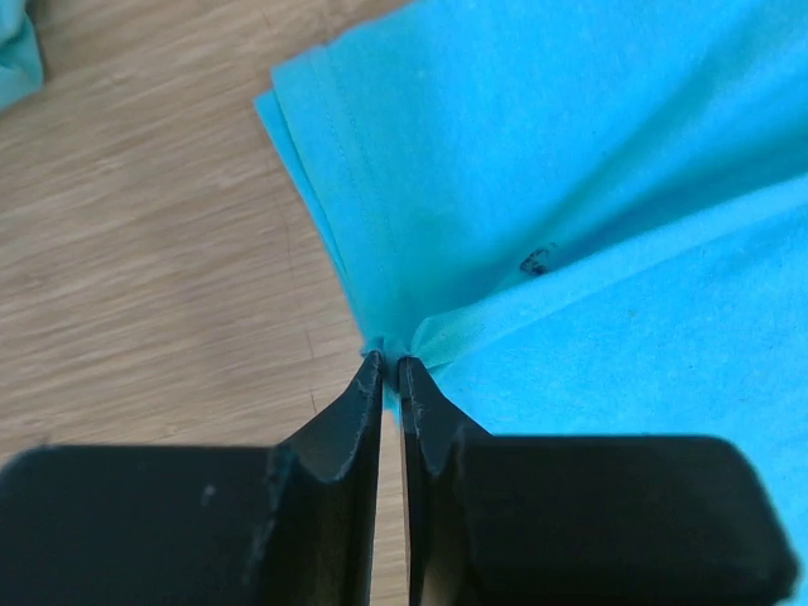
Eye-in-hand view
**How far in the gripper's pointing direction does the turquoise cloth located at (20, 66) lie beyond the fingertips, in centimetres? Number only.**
6.9

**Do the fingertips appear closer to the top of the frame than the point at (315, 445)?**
yes

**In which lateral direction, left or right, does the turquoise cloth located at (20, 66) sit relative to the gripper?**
left

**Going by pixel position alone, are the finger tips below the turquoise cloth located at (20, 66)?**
yes

